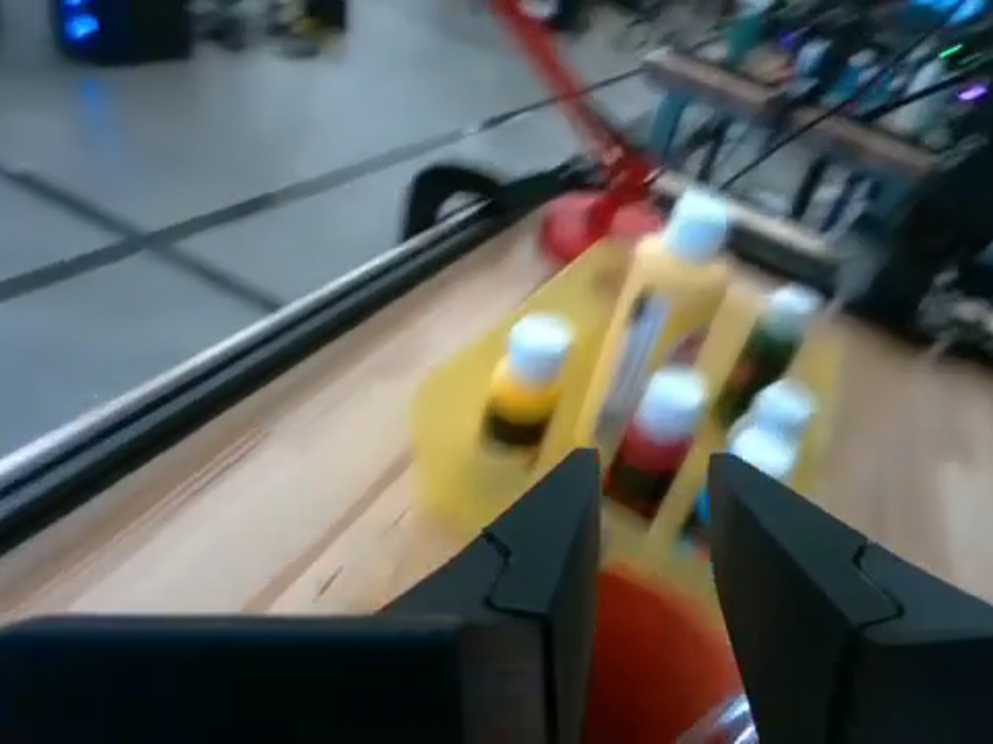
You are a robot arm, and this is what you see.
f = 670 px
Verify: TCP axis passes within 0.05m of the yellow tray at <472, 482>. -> No.
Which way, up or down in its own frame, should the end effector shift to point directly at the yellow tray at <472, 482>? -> Down.
